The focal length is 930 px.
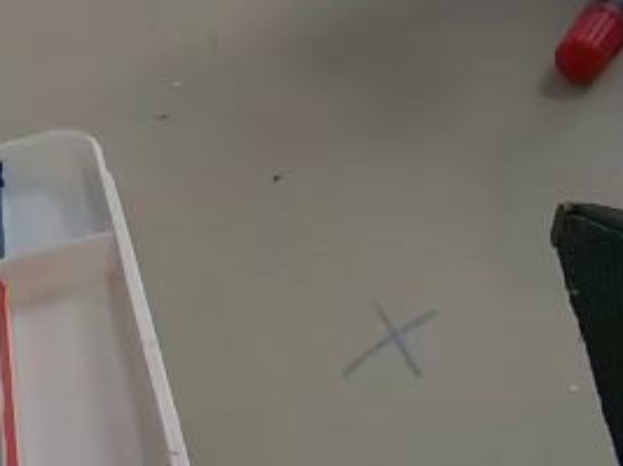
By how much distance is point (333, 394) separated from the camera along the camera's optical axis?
0.245 metres

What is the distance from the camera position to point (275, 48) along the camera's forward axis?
0.387 meters

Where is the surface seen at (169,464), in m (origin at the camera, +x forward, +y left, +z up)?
(0.207, 0.032, -0.052)

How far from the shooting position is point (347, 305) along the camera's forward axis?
27.0 cm

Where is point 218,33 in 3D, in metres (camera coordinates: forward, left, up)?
(0.400, 0.041, 0.087)

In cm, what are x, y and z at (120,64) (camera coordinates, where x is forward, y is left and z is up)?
(38.6, 8.2, 7.2)

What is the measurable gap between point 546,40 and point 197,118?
0.147m

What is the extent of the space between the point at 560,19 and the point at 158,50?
6.70 inches

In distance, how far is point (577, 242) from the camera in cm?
10.5

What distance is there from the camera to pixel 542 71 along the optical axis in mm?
367

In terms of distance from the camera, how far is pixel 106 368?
0.781ft

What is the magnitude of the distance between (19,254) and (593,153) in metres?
0.193

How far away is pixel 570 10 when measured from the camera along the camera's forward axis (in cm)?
40.3

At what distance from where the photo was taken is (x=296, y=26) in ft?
1.318

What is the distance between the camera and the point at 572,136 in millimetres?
333
